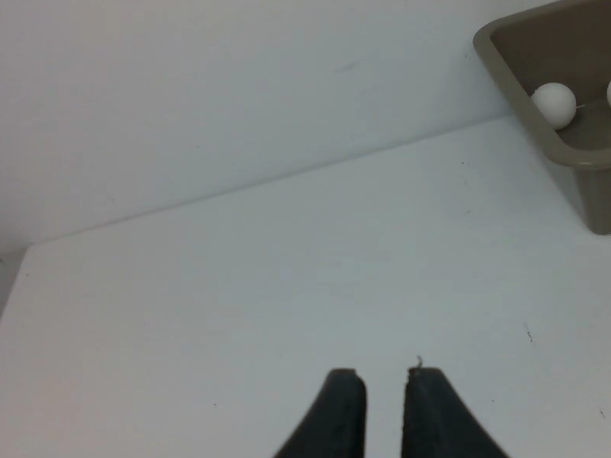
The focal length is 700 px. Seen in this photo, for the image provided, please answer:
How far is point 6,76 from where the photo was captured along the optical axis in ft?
1.90

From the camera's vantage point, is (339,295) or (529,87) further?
(529,87)

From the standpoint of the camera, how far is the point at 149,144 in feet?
2.05

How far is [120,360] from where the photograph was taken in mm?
521

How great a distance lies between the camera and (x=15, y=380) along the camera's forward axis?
0.54 m

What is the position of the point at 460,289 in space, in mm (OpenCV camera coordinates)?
(108, 42, 479)

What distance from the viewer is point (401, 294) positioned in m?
0.49

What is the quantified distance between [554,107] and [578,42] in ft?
0.21

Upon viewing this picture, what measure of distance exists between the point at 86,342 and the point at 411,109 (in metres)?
0.34

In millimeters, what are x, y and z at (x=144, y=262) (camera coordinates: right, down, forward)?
(-136, 29, 608)

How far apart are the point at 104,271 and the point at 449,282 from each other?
30.0cm

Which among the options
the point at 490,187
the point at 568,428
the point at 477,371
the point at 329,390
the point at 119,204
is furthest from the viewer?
the point at 119,204

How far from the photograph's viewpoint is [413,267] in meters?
0.51

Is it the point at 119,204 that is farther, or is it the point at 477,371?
the point at 119,204

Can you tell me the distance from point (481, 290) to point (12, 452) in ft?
1.09

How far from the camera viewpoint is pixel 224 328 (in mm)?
517

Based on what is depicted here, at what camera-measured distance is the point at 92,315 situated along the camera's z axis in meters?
0.57

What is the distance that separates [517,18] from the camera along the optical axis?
0.56 m

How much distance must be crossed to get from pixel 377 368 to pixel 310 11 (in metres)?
0.29

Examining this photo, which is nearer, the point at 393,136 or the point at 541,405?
the point at 541,405

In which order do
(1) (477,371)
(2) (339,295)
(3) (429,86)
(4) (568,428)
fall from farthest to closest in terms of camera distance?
(3) (429,86)
(2) (339,295)
(1) (477,371)
(4) (568,428)

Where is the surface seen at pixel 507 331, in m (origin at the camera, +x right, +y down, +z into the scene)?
(0.130, 0.066, 0.439)

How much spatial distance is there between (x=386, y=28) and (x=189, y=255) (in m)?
0.25
